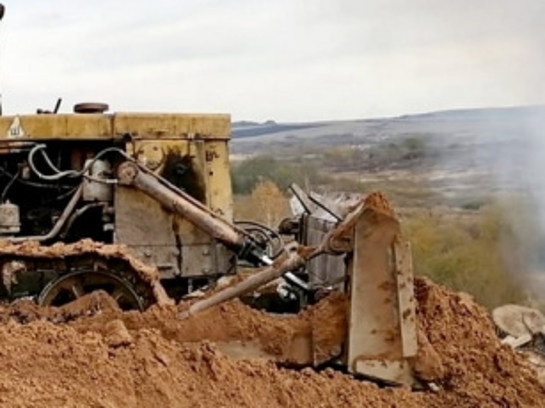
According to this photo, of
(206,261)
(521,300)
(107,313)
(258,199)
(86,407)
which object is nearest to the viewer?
(86,407)

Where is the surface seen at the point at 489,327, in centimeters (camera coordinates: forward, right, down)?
(752, 141, 81)

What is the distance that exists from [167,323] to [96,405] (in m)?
1.14

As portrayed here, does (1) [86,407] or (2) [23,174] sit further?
(2) [23,174]

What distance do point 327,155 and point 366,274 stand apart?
25.6 m

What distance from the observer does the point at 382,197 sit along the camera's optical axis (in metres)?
7.23

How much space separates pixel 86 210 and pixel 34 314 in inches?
55.1

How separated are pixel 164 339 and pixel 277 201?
36.8ft

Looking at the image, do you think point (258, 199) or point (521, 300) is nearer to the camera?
point (258, 199)

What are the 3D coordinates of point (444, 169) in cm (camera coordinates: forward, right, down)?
(3013, 452, -92)

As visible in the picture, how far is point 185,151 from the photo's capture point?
31.2 feet

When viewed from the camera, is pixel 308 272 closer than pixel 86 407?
No

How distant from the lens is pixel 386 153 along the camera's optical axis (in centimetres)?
3197

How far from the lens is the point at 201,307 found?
7.25m

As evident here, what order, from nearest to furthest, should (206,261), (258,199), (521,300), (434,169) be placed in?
(206,261) < (258,199) < (521,300) < (434,169)

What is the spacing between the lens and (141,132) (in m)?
9.36

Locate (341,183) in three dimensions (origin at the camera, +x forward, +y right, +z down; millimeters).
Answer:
(27322, 1650, -493)

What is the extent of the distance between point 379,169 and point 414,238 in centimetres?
749

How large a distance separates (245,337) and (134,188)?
7.41 feet

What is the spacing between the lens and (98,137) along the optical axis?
9309 mm

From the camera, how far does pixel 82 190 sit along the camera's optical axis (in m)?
9.10

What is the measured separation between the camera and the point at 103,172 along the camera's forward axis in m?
9.15

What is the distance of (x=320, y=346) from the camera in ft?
23.6
